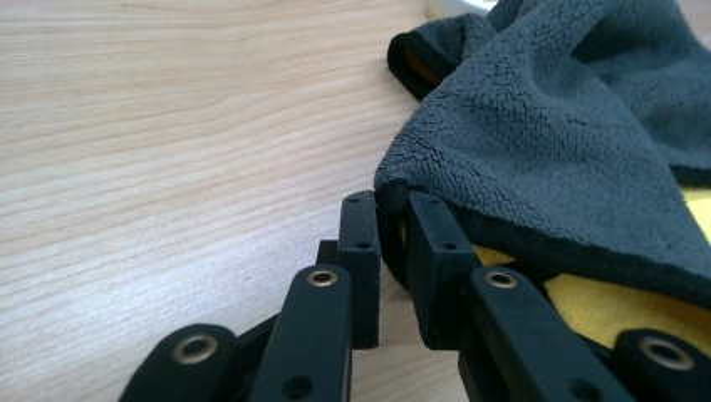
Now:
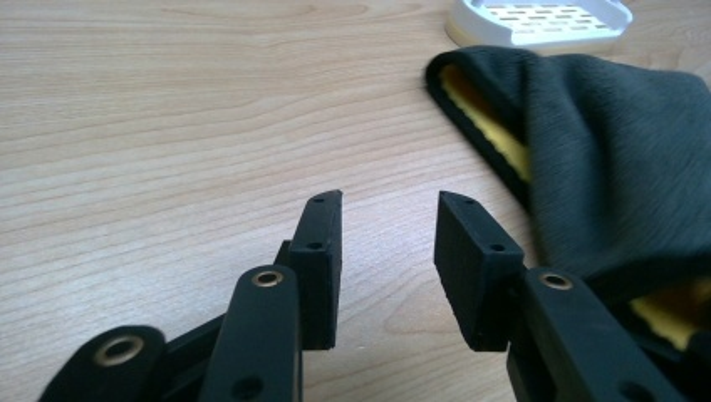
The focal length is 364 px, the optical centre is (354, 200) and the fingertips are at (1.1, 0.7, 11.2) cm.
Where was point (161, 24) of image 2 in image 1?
[120, 21]
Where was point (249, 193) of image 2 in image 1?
[213, 201]
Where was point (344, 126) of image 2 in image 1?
[316, 124]
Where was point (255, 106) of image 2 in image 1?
[221, 106]
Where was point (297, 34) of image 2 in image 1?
[268, 26]
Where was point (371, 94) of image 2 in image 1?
[345, 88]
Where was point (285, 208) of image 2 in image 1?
[252, 215]
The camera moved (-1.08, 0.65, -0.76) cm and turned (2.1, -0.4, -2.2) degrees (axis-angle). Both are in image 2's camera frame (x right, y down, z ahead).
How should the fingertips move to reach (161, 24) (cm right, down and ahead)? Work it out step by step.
Match in image 1: (120, 21)
Lens distortion: small
Without the rotation = (120, 21) rotated by (-2.1, 0.4, 2.2) degrees = (134, 29)
Disparity in x = 134 - 161 = -27 px
Pixels from centre = 134 - 354 = -220 px
Depth = (focal length * move right - pixels from centre * move ahead) / disparity = (364 * (-1.08) - (-220) * (-0.76)) / (-27) = (-393.12 - 167.2) / (-27) = -560.32 / (-27) = 20.8 cm
Right of the camera ≈ -11.2 cm
Down from the camera ≈ -10.1 cm
From the fingertips = (right, down, depth) - fingertips = (-11.2, -10.1, 20.8) - (1.1, 0.7, 11.2) = (-12.3, -10.8, 9.6) cm
Would the fingertips close on that exact spot? no
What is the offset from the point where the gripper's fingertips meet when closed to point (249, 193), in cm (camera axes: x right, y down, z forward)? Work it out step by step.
Match in image 1: (213, 201)
Lens distortion: small
Without the rotation = (213, 201) rotated by (-2.1, 0.4, 2.2) degrees = (216, 209)
Disparity in x = 216 - 249 = -33 px
Pixels from centre = 216 - 354 = -138 px
Depth = (focal length * move right - pixels from centre * move ahead) / disparity = (364 * (-1.08) - (-138) * (-0.76)) / (-33) = (-393.12 - 104.88) / (-33) = -498 / (-33) = 15.1 cm
Right of the camera = (x - centre x) * depth / focal length = (249 - 354) * 15.1 / 364 = -4.4 cm
Down from the camera = (y - centre y) * depth / focal length = (193 - 200) * 15.1 / 364 = -0.3 cm
From the fingertips = (right, down, depth) - fingertips = (-4.4, -0.3, 15.1) - (1.1, 0.7, 11.2) = (-5.5, -1.0, 3.9) cm
Would the fingertips close on that exact spot? no
